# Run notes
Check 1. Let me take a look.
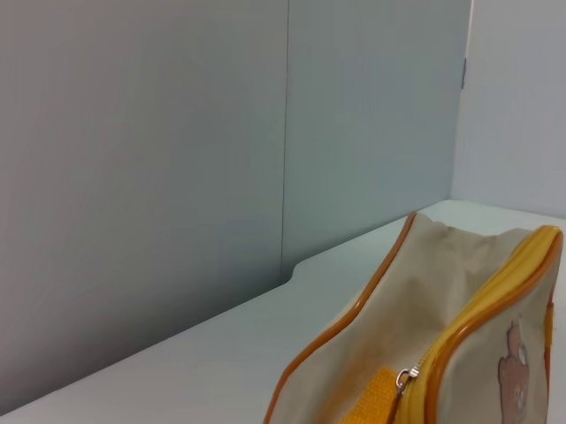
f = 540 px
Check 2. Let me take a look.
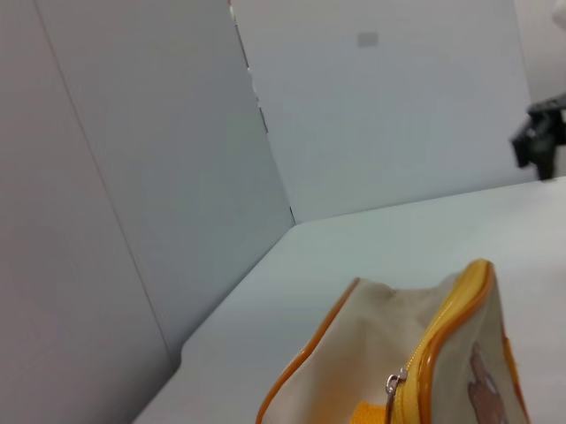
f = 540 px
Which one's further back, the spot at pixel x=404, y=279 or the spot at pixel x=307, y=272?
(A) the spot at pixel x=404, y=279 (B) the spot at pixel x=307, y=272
(B)

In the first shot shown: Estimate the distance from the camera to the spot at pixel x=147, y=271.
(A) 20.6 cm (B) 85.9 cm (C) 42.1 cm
(C)

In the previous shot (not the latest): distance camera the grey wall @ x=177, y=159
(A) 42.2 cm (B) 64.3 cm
(A)

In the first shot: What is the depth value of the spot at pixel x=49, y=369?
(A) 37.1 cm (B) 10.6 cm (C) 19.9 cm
(A)

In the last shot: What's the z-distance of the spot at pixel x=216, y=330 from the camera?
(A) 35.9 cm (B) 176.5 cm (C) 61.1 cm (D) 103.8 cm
(C)

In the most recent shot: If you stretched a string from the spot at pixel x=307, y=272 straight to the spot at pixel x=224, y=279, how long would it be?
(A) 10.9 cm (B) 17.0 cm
(A)

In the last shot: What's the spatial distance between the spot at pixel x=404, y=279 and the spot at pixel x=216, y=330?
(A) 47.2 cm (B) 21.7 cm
(B)

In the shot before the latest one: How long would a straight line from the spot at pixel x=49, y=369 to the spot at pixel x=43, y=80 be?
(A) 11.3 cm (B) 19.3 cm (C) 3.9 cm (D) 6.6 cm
(B)

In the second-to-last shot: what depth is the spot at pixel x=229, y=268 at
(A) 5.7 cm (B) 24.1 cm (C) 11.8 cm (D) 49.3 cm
(D)

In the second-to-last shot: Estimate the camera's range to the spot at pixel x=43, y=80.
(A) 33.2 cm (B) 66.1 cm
(A)

